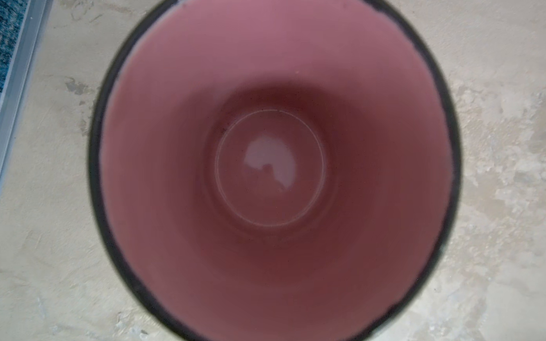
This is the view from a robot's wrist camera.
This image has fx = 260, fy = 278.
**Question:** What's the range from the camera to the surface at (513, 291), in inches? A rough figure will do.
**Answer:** 7 inches.

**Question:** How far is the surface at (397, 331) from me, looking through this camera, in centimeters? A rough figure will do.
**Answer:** 17 centimeters.

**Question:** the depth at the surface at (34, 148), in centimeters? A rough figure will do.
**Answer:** 19 centimeters.

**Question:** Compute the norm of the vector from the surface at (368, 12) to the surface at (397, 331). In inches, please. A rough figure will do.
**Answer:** 7 inches.

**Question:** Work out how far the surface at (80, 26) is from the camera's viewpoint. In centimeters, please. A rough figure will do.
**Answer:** 20 centimeters.

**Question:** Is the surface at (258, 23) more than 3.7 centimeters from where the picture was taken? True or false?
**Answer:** True.

